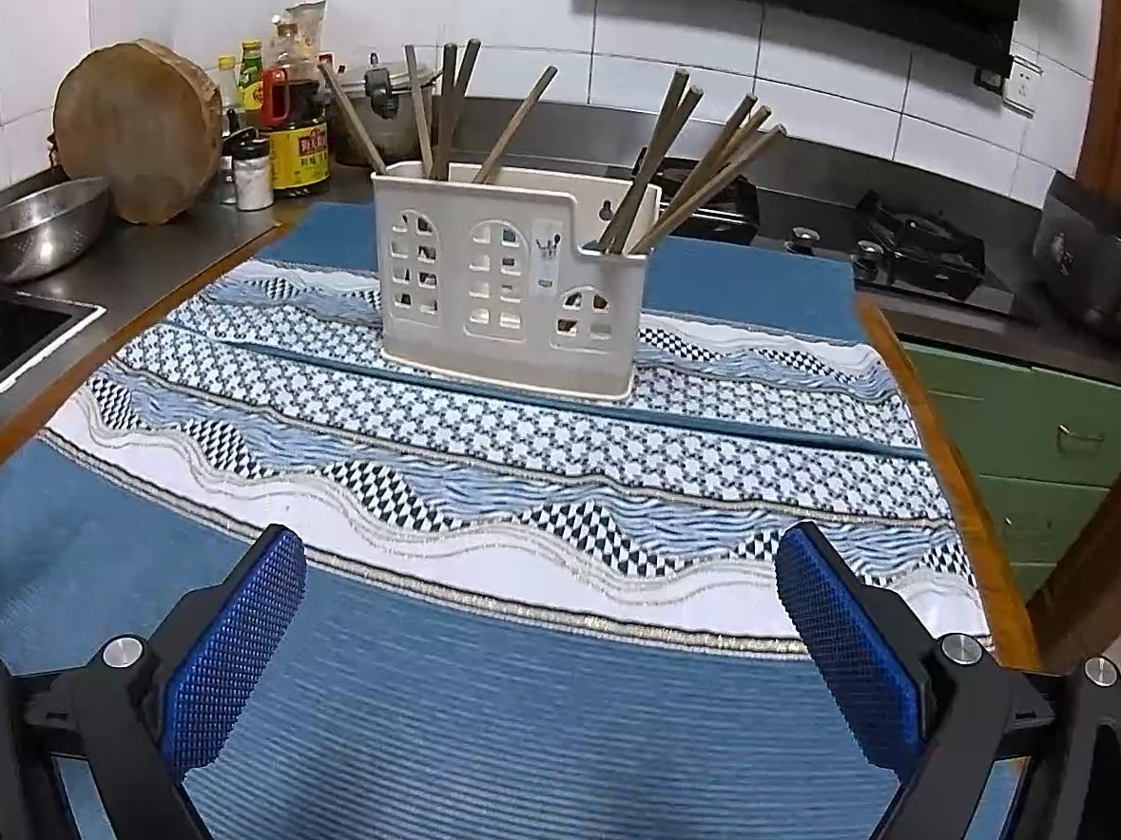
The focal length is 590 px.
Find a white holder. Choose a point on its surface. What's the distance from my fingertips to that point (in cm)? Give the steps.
Where the fingertips would meet: at (540, 526), depth ~ 12.9 cm
White holder: at (492, 291), depth ~ 38.9 cm
Ahead = object depth - fingertip depth = 38.9 - 12.9 = 26.0 cm
Right of the fingertips ~ -2.9 cm
Down from the fingertips ~ -8.6 cm
Total distance = sqrt(ahead**2 + right**2 + down**2) = sqrt(26.0**2 + (-2.9)**2 + (-8.6)**2) = 27.5 cm
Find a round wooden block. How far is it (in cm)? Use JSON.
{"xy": [134, 115], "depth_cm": 68.2}
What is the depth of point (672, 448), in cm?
37.5
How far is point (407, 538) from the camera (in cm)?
30.7
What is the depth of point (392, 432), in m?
0.382
